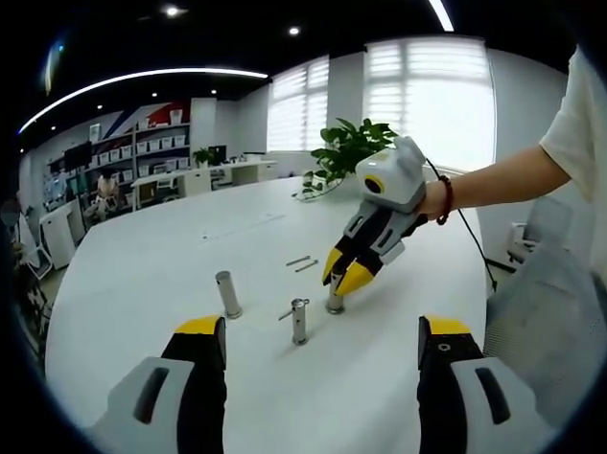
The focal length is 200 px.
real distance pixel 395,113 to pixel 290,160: 2.19 m
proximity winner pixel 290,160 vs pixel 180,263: pixel 180,263
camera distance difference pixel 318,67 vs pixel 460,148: 1.11 m
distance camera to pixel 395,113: 2.06 m
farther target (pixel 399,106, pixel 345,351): pixel 399,106
